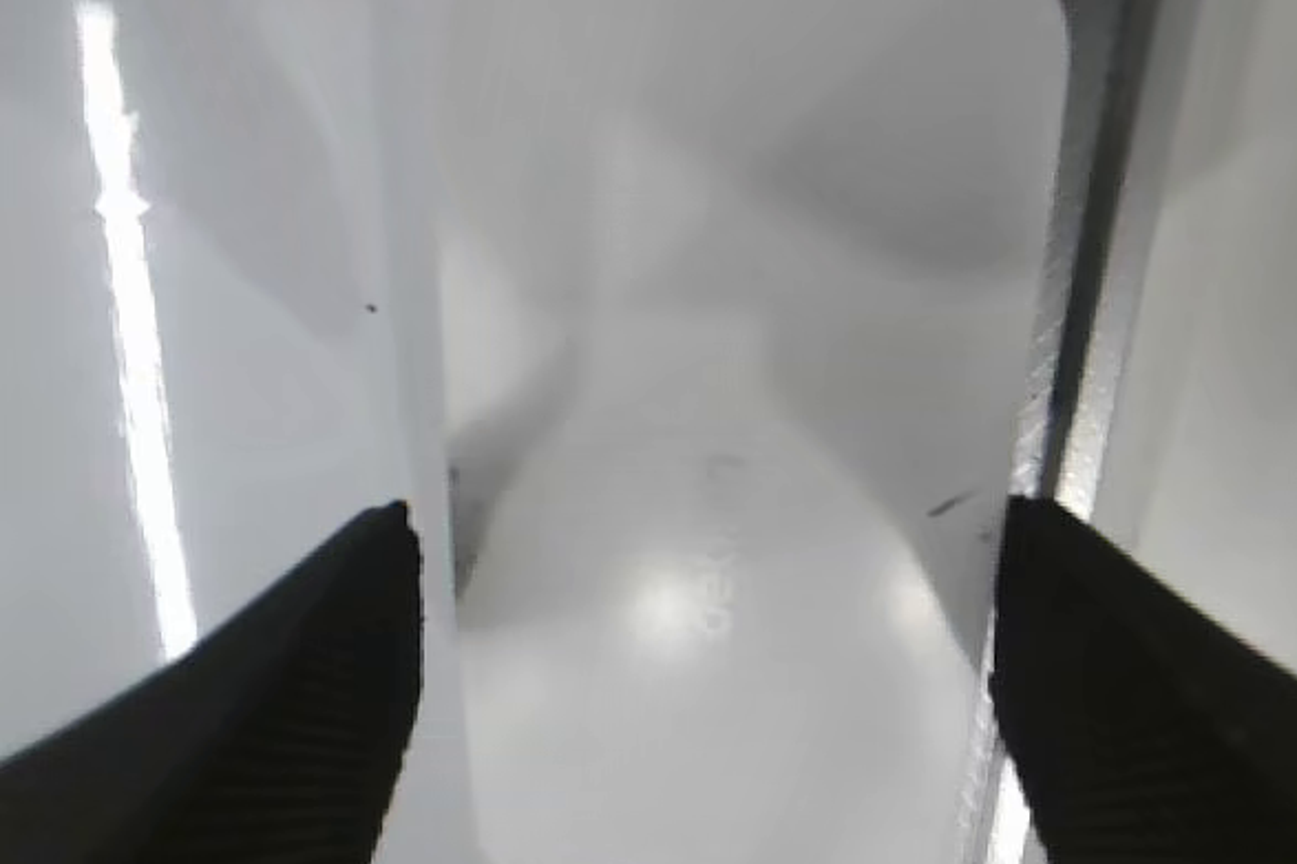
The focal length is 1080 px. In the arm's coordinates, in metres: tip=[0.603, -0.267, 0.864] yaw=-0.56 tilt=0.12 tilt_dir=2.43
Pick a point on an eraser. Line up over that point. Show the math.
Eraser: pixel (741, 407)
Where the gripper would land: (701, 571)
Offset right in the picture ≈ 0.004 m
Offset up in the picture ≈ 0.024 m
Picture right, in the arm's axes = (cos(yaw), sin(yaw)) = (cos(-0.56), sin(-0.56)) = (0.847, -0.531)
Picture up, in the arm's axes = (-sin(yaw), cos(yaw)) = (0.531, 0.847)
Move = offset right × picture right + offset up × picture up = 0.004 × (0.847, -0.531) + 0.024 × (0.531, 0.847) = (0.016, 0.018) m
New position = tip + move = (0.603, -0.267) + (0.016, 0.018) = (0.619, -0.249) m
Length of the move = √(0.016² + 0.018²) = 0.024 m
Lined up before the move (within 0.02 m)? 0.024 ≥ 0.02, so no
